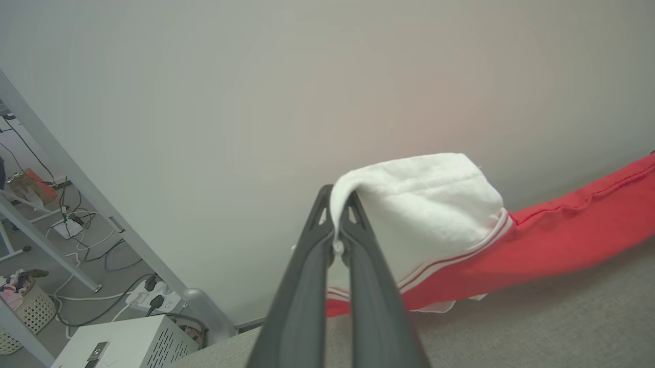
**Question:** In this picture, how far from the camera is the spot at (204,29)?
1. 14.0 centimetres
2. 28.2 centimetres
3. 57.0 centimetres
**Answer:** 2

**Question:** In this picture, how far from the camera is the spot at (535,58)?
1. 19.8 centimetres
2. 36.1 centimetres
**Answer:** 2

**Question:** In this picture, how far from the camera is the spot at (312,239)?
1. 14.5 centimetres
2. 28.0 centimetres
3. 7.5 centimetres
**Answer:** 3

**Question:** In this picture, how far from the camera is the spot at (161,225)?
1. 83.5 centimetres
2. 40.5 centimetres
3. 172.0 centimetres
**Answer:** 2

